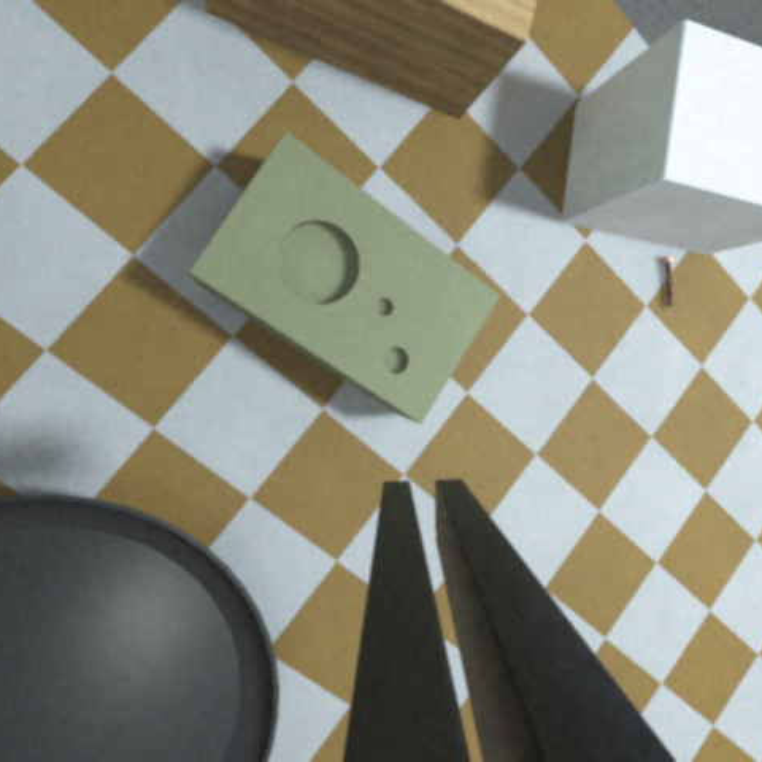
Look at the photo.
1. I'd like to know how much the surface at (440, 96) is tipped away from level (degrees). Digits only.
90
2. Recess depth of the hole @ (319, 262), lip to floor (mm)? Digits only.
7
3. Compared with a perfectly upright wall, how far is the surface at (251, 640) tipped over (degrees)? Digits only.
57
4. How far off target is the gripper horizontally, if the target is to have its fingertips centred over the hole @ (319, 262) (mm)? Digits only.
79
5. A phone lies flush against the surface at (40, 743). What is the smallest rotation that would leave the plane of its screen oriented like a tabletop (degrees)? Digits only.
0
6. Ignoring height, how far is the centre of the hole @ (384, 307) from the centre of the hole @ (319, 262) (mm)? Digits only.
34
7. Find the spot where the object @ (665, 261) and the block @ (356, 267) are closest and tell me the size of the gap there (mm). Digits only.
125
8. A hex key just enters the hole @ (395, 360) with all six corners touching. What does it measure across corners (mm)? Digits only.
12
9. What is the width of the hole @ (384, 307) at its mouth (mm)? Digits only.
8
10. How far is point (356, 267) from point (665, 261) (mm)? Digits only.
192
